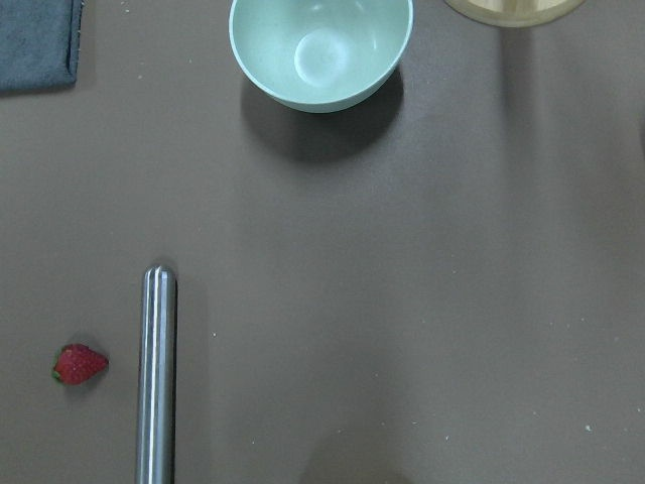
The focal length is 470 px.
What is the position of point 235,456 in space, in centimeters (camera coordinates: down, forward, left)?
(16.1, 34.7, 6.6)

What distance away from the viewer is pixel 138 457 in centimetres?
33.8

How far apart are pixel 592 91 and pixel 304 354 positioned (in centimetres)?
30.1

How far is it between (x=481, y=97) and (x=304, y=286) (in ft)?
0.674

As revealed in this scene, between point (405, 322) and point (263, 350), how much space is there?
0.362 ft

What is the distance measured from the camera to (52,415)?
0.369m

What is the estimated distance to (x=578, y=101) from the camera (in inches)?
14.22

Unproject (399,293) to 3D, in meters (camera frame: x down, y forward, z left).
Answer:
(0.040, 0.353, -0.057)

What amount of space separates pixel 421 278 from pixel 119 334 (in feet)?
0.798

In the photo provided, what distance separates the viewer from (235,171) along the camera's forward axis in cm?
38.5

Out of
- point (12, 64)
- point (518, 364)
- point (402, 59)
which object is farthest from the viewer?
point (12, 64)

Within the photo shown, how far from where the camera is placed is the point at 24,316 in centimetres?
38.5

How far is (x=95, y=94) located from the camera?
1.350 ft

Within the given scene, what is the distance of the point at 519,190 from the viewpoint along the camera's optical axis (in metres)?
0.355

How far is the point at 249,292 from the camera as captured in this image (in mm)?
367

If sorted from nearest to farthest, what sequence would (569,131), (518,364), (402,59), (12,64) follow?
(518,364), (569,131), (402,59), (12,64)

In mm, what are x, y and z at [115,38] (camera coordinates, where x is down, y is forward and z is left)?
(-181, 418, 187)

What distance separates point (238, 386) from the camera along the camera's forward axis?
356 mm

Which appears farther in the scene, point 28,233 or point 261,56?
point 28,233

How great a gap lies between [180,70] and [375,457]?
0.352 m

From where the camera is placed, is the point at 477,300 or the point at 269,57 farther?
the point at 269,57

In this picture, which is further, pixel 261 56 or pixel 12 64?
pixel 12 64

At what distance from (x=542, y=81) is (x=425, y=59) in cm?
9.3
